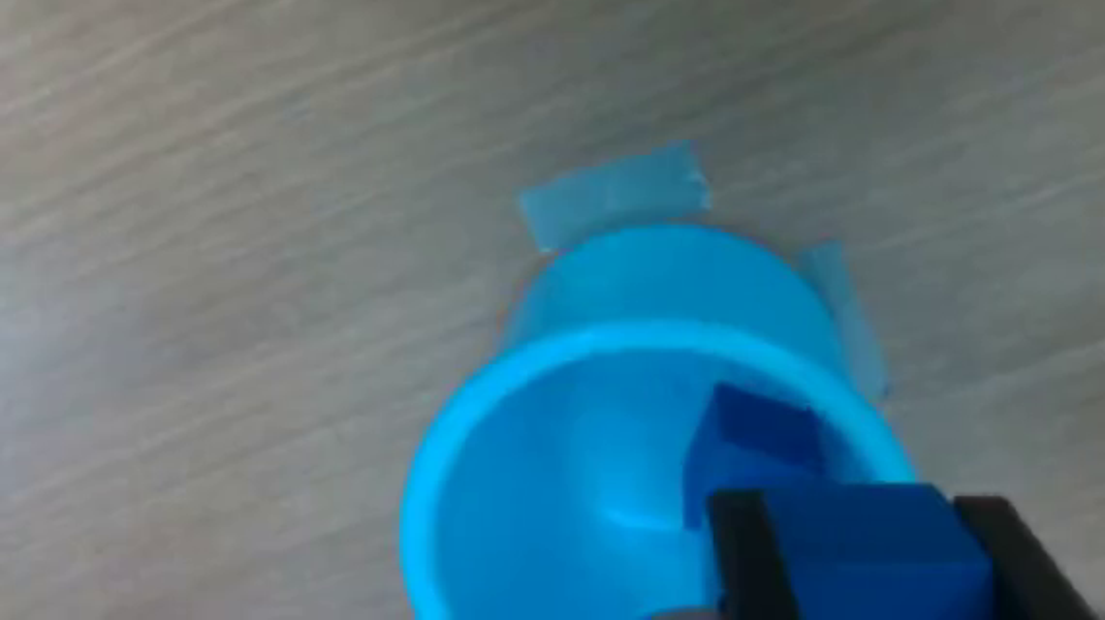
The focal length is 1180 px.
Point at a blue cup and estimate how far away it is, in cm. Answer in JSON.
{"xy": [545, 493], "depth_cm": 28.8}
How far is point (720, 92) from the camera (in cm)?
27.2
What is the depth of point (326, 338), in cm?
29.9
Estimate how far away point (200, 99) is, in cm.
28.3
